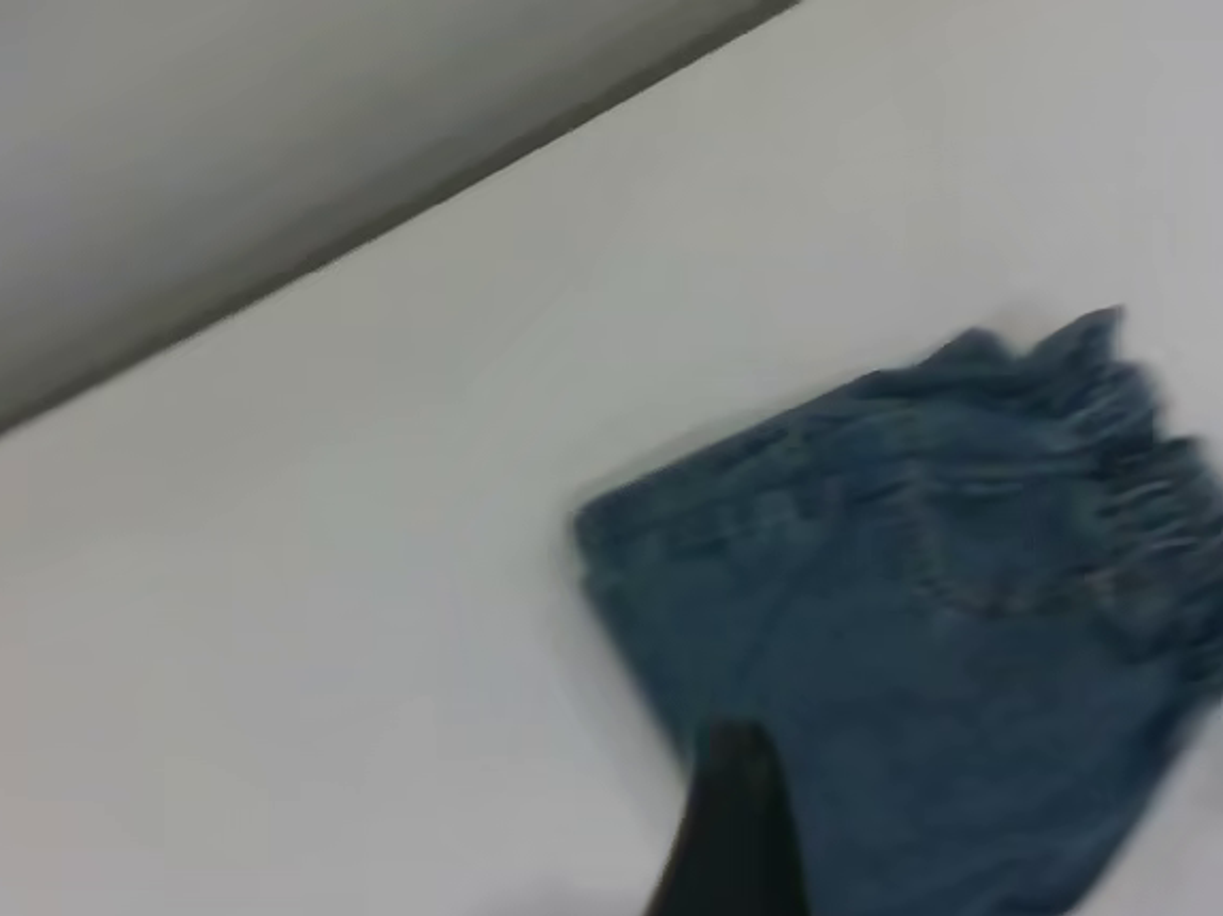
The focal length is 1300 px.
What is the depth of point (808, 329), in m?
0.65
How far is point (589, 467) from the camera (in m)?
0.63
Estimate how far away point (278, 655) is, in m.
0.61
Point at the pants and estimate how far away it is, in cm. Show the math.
Pixel: (934, 642)
Opposite edges: (824, 394), (1101, 869)
Apparent size = √((1101 - 824)² + (869 - 394)²) = 550 px
Physical size ≈ 23.3 cm
Distance = focal length × physical size / apparent size = 1300 × 23.3 / 550 = 55.1 cm
